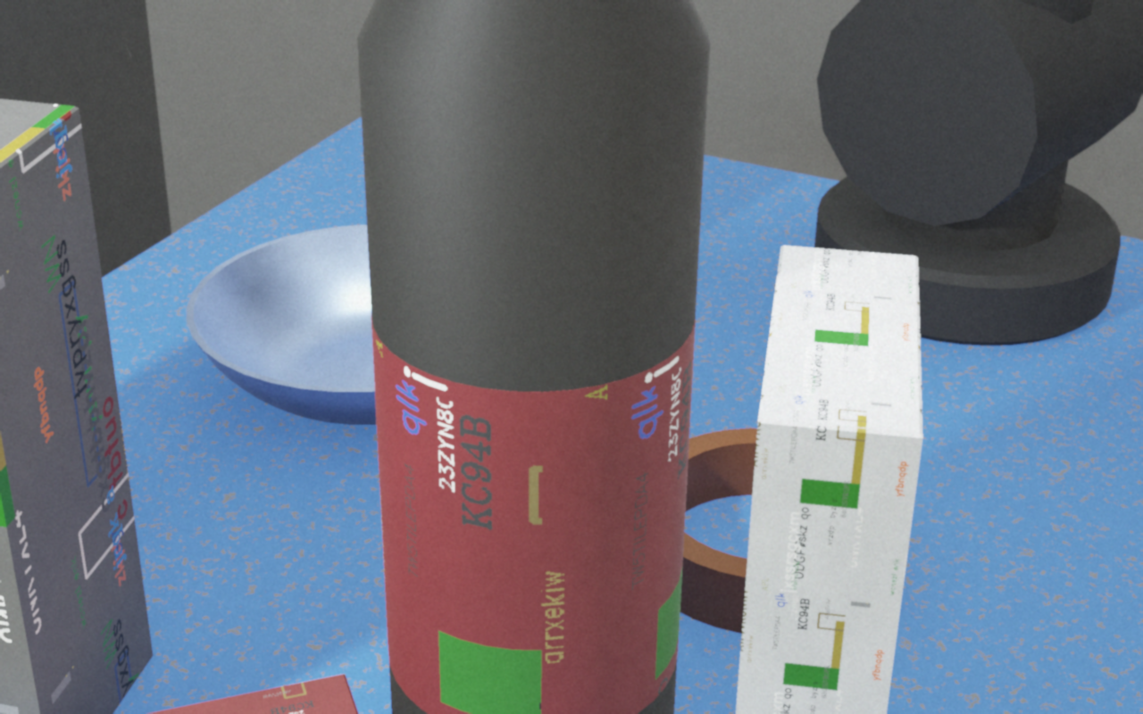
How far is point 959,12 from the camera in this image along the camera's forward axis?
2.353 ft

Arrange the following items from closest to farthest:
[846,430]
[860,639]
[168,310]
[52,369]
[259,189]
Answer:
[846,430], [860,639], [52,369], [168,310], [259,189]

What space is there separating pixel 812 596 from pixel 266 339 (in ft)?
1.307

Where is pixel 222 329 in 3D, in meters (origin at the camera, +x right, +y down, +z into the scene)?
(-0.148, -0.012, 0.736)

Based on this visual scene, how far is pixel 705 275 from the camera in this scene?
83.6 centimetres

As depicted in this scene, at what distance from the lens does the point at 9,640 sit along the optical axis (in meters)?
0.496

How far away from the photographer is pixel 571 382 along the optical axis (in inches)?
17.09

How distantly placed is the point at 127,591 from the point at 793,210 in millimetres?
458

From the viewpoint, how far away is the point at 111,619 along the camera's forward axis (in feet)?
1.795

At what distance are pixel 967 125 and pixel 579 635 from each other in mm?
354

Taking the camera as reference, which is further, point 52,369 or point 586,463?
point 52,369

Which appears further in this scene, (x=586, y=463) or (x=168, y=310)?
(x=168, y=310)

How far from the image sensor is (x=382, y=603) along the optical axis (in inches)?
24.01

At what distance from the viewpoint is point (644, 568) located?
18.76 inches

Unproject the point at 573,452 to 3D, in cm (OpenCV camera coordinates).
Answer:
(0.1, 2.4, 44.4)

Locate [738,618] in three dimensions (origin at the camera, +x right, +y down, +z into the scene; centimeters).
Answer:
(5.7, 9.0, 59.5)

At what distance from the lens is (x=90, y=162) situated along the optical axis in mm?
1096

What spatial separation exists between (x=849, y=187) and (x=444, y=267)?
0.455 metres

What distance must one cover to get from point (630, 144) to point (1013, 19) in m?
0.360

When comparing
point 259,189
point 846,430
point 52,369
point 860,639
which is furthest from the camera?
point 259,189

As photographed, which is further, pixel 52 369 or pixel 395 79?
pixel 52 369

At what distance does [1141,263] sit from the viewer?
85.3cm

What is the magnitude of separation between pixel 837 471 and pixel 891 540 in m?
0.022
